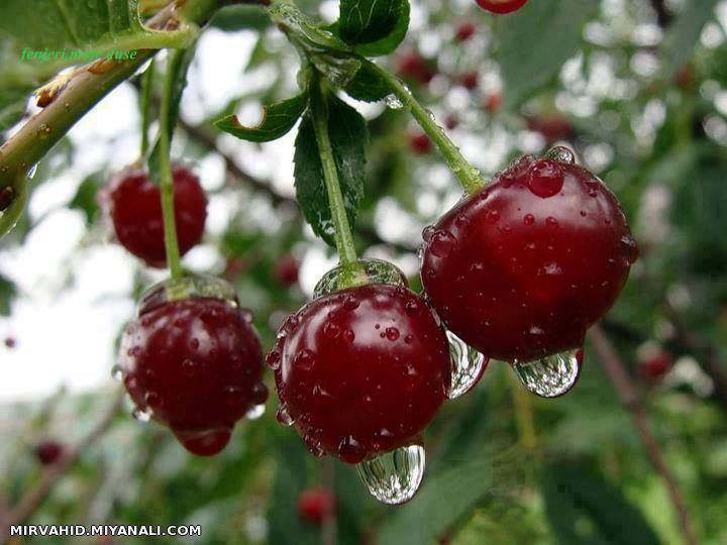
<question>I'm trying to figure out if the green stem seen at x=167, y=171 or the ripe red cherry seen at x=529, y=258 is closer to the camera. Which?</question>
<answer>Looks like the ripe red cherry.</answer>
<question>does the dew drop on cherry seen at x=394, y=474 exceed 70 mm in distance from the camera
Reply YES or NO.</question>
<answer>YES</answer>
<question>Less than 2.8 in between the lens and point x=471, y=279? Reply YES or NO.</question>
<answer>NO</answer>
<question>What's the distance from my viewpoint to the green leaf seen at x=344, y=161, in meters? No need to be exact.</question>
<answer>0.12 m or so.</answer>
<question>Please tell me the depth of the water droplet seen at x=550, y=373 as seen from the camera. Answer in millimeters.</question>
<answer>The camera is 113 mm from the water droplet seen at x=550, y=373.</answer>
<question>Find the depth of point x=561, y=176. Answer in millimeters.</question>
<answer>About 108 mm from the camera.</answer>
